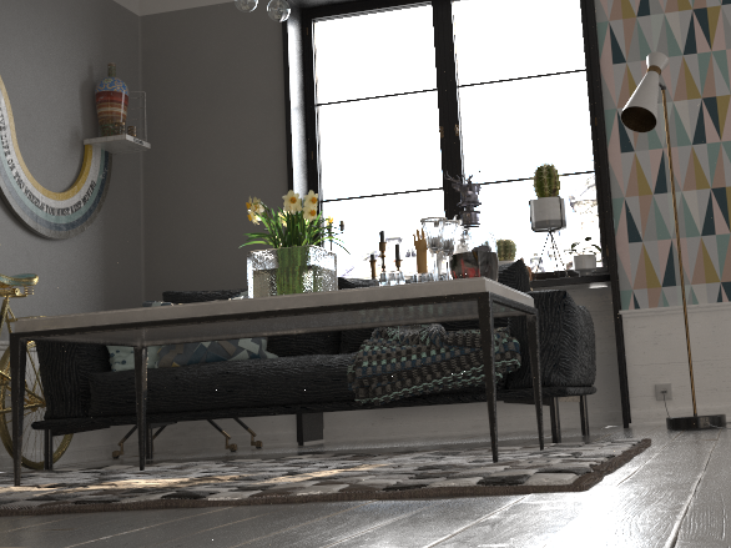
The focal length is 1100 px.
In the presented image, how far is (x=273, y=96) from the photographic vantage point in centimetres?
647

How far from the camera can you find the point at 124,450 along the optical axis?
6.28 m

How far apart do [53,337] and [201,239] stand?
3038 mm

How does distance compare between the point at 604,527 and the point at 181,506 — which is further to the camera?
the point at 181,506

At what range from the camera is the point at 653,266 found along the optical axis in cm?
567

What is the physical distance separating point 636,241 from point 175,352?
2.43 meters

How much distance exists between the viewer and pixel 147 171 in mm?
6693

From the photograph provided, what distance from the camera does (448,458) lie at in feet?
11.4

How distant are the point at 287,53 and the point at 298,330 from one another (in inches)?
119

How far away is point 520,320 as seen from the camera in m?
4.22

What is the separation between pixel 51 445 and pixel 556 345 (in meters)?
2.17

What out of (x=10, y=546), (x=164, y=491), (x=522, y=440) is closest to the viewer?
(x=10, y=546)

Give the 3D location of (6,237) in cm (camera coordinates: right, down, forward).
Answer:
(-171, -18, 547)

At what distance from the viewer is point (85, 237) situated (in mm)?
6100

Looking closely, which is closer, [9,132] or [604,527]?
[604,527]

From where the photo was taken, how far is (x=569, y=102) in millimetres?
37240

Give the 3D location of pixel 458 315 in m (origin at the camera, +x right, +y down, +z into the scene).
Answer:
(0.30, 0.13, 3.55)

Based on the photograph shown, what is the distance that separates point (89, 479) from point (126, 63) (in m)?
3.67

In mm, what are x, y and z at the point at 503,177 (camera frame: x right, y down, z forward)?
(4756, -3314, 37746)

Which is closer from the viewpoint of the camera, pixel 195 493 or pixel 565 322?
pixel 195 493

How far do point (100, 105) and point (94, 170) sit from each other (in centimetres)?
36

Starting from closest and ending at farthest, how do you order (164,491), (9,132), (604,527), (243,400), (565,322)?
(604,527) < (164,491) < (565,322) < (243,400) < (9,132)

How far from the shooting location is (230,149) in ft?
21.4
